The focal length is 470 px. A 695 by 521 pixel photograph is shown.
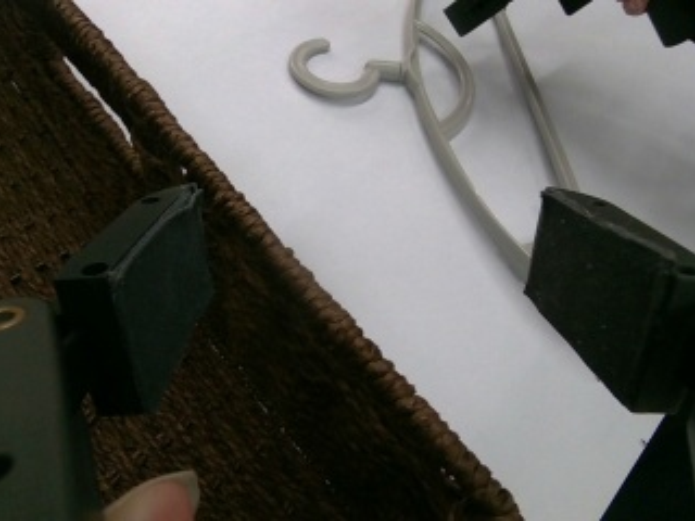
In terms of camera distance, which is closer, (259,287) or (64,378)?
(64,378)

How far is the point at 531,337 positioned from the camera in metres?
0.260

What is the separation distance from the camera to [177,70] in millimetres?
304

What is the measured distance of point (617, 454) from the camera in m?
0.237

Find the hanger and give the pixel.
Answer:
(448, 120)

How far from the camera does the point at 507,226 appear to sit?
0.975ft

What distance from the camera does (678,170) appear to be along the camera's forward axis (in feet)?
1.194

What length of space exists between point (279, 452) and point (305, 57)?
262 millimetres

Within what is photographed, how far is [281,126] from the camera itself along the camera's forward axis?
0.299 meters

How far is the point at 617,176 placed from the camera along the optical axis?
1.131ft

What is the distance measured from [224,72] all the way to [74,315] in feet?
0.912

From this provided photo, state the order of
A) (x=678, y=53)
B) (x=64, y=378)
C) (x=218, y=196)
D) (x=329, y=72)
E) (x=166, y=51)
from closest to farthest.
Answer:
1. (x=64, y=378)
2. (x=218, y=196)
3. (x=166, y=51)
4. (x=329, y=72)
5. (x=678, y=53)

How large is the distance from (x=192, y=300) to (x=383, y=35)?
1.097ft

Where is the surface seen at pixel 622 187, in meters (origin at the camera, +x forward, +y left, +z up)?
(0.339, -0.198, 0.052)

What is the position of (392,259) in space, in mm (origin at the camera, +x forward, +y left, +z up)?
(266, -25, 1)

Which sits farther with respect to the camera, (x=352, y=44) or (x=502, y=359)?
(x=352, y=44)

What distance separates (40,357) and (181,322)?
0.103 feet

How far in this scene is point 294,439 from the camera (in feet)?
0.657
